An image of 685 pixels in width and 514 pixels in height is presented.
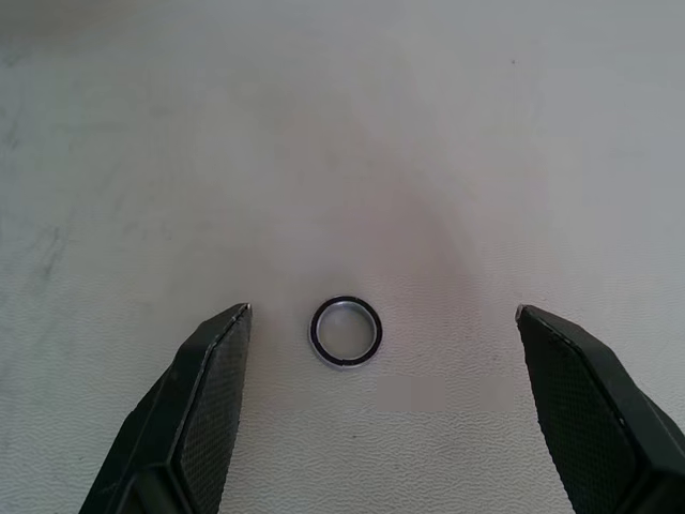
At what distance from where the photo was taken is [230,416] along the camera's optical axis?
8.3 centimetres

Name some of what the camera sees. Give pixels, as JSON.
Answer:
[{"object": "small metal ring", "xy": [347, 331]}]

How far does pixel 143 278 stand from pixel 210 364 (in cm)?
4.7

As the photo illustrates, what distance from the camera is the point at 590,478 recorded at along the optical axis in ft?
0.232

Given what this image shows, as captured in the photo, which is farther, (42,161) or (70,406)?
(42,161)

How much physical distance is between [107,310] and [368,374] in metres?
0.068

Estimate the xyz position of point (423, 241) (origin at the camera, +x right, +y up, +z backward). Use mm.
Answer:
(26, 6, -125)

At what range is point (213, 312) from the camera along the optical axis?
109 millimetres

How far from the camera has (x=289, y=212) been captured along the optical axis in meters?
0.124

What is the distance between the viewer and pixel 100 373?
0.327 ft

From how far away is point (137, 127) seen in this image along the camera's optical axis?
5.19 inches

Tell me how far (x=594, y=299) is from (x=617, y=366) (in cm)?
5.5

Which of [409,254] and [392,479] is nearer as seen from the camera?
[392,479]

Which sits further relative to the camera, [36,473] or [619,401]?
[36,473]

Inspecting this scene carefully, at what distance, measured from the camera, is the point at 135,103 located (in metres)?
0.136

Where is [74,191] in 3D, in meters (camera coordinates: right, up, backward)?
(-0.074, 0.020, -0.120)

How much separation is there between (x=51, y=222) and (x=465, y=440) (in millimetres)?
123

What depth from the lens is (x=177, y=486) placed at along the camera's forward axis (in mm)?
63
